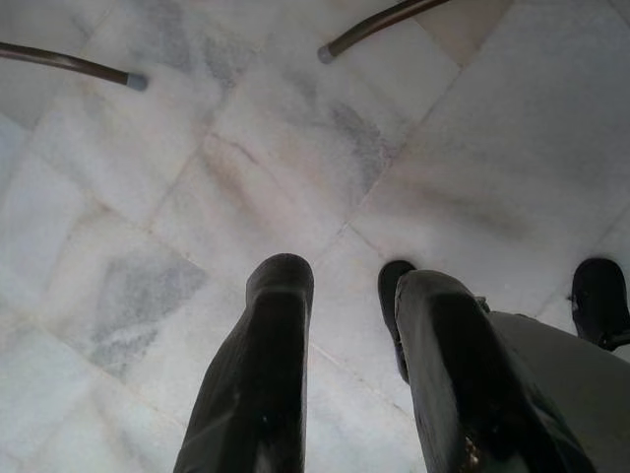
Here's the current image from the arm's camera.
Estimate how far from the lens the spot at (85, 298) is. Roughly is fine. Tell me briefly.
Looking through the camera, the spot at (85, 298) is about 72 cm away.

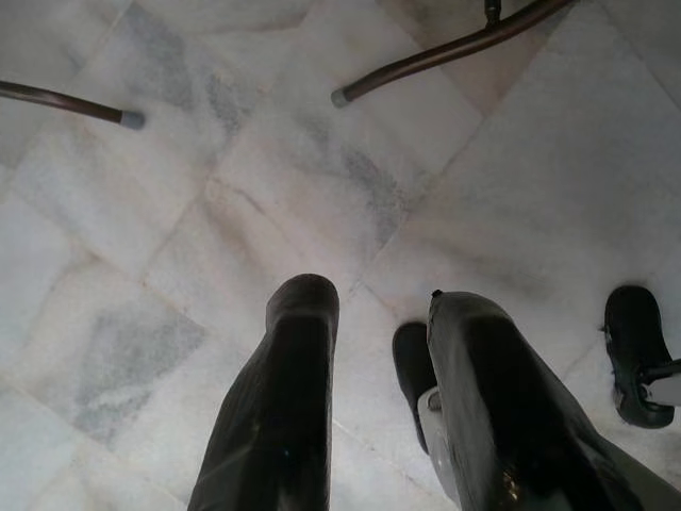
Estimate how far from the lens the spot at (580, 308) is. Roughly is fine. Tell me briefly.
Looking through the camera, the spot at (580, 308) is about 64 cm away.

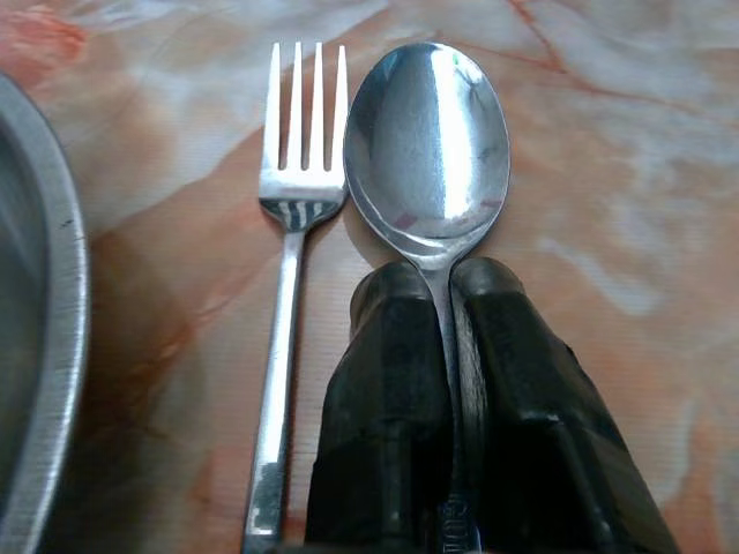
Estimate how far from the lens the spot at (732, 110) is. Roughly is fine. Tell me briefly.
Looking through the camera, the spot at (732, 110) is about 15 cm away.

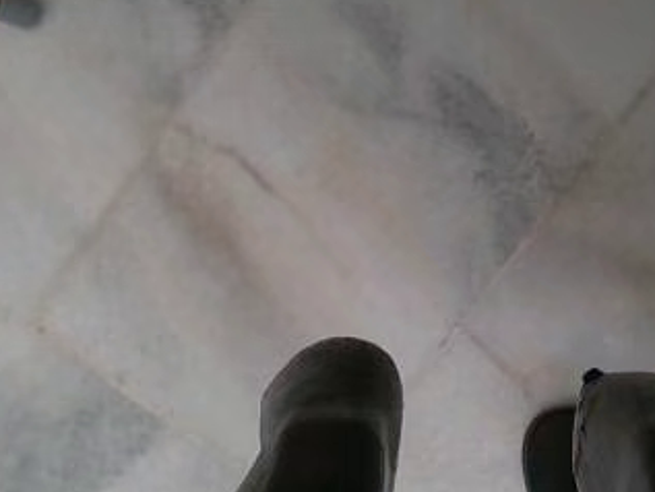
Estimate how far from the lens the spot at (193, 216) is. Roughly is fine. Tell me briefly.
Looking through the camera, the spot at (193, 216) is about 69 cm away.

